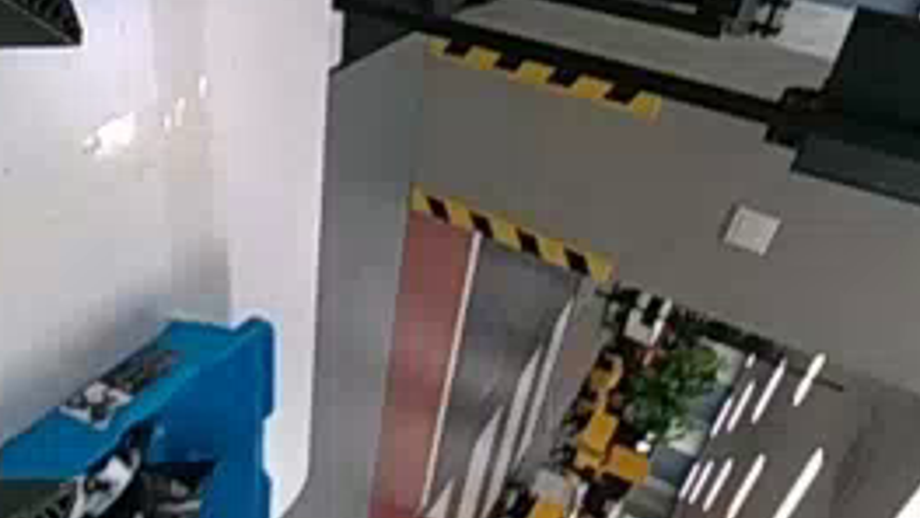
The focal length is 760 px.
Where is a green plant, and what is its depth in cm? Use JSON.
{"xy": [676, 379], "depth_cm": 975.3}
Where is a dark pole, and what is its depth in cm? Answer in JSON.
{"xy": [725, 99], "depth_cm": 147.8}
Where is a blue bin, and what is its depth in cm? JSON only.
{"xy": [208, 404], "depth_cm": 66.2}
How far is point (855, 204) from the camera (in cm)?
211.9
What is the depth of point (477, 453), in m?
5.881
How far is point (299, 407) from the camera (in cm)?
88.4
